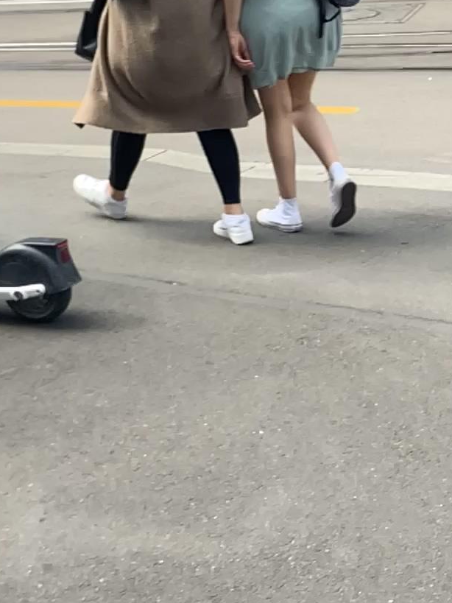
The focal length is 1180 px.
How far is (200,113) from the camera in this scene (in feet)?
14.5

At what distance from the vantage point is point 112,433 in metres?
3.09

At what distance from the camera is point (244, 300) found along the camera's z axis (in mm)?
3886

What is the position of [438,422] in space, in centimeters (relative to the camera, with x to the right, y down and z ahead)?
(54, 31, 298)

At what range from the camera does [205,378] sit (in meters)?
3.34

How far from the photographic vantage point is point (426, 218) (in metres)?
4.63

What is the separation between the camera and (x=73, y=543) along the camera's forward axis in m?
2.62

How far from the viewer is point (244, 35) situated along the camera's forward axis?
14.1 ft

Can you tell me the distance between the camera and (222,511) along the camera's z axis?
8.82ft

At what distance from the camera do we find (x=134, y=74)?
441 cm

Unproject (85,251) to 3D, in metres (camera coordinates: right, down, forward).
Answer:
(-0.53, -0.19, 4.54)
